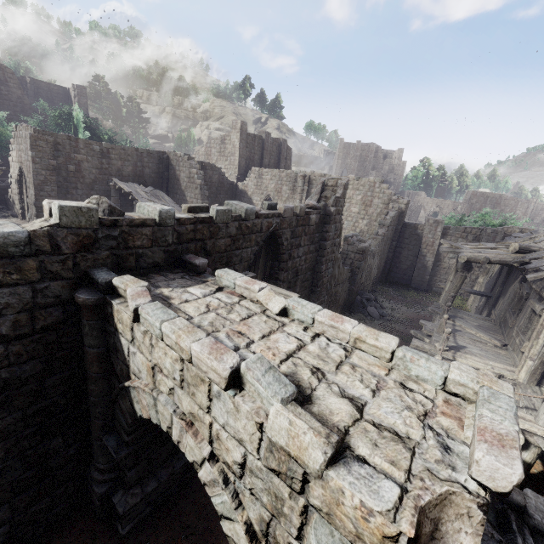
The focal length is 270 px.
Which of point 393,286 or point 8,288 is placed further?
point 393,286

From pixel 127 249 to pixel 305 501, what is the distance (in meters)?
4.60

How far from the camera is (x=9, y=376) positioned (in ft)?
13.2

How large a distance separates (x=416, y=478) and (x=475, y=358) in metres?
8.82

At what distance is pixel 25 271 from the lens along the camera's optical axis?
3857 millimetres

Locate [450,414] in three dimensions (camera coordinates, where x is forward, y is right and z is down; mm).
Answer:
(2729, 1786, 1428)

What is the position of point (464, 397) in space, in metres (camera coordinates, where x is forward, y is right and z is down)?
(2.96, 2.10, 1.37)

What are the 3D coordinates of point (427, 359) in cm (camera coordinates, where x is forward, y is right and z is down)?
(314, 179, 102)

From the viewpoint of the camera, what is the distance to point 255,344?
3480 millimetres

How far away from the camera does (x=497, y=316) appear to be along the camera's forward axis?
39.3 ft

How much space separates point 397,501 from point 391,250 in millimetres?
24948

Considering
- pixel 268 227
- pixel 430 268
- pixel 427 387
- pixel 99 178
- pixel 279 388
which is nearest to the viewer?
pixel 279 388

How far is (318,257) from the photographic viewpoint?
12016 millimetres

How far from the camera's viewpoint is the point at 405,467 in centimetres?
213

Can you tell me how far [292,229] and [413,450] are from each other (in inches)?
311

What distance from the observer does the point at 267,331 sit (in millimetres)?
3832

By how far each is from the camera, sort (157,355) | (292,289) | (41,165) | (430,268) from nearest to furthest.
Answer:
(157,355) → (292,289) → (41,165) → (430,268)

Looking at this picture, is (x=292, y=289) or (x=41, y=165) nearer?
(x=292, y=289)

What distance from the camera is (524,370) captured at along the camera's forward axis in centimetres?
786

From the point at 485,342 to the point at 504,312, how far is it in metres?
2.89

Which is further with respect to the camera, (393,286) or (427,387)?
(393,286)

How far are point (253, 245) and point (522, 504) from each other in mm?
6844

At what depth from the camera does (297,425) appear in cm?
218
